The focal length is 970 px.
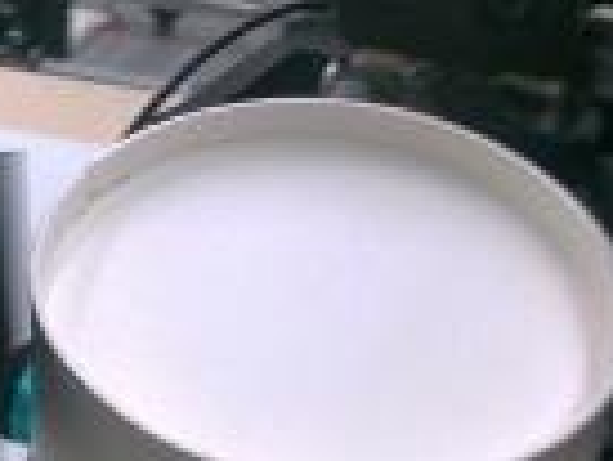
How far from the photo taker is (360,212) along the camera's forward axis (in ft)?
0.308

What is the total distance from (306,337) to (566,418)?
0.83 inches

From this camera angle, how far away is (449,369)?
8.0 cm

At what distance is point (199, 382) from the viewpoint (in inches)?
2.99

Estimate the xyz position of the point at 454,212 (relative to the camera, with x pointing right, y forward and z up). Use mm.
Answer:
(14, 95, 2)

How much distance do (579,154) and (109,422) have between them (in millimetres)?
117

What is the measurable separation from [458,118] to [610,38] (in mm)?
31

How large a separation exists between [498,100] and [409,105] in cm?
1.5

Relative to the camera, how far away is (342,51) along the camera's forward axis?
18.0cm

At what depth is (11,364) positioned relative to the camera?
0.093 meters

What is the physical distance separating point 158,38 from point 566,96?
2.137 meters

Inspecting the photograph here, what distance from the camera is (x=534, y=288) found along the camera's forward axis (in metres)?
0.088

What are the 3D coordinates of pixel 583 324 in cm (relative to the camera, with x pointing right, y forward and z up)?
(2.3, 8.5, -0.8)

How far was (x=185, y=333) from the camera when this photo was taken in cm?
8.0

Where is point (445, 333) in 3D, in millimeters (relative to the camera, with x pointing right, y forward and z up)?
(11, 83, -9)

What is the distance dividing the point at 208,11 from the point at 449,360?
2.344 metres

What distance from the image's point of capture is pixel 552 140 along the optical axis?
0.167 metres

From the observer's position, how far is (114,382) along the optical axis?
0.246 feet
